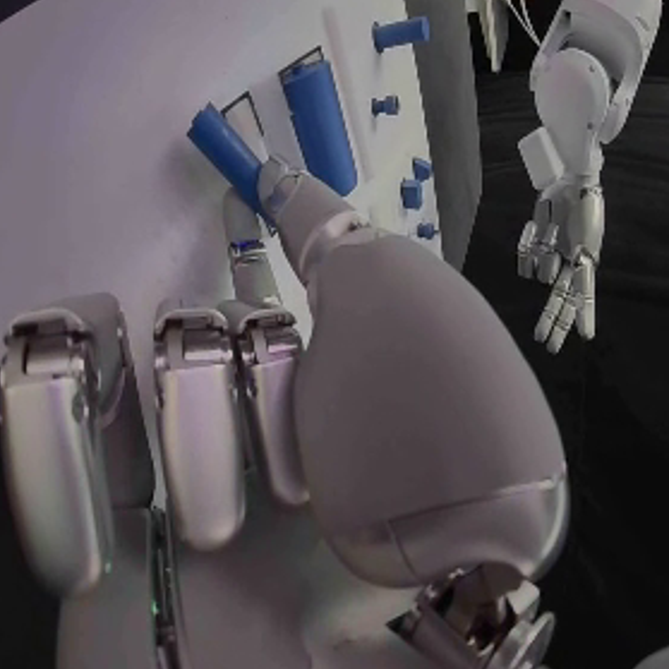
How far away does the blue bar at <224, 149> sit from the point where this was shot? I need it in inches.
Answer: Around 4.3 inches.
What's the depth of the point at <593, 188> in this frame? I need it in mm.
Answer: Its depth is about 263 millimetres.
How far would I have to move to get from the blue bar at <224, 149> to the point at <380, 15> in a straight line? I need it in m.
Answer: They're about 0.210 metres apart.
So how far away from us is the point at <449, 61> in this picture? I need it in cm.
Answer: Depth: 41.1 centimetres.
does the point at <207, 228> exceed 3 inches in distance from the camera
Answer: yes
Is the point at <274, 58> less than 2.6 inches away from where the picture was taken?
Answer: no
